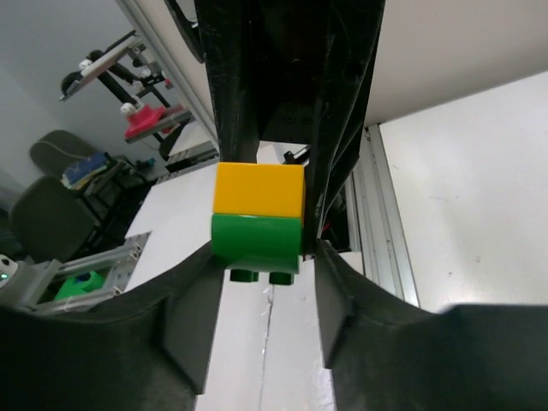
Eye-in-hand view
In this image, the depth of the point at (28, 58) is roughly 221 centimeters.
The image puts the point at (122, 136) at a depth of 260 centimeters.
Ranking the point at (509, 131) and the point at (158, 321) by depth, the farther comes out as the point at (509, 131).
Looking at the point at (290, 220) and the point at (419, 302), the one further back is the point at (419, 302).
In the real scene, the point at (28, 58) and the point at (419, 302) are separated by 280 centimeters, point to point.
The z-distance from the camera to the point at (214, 293) is 13 centimeters.
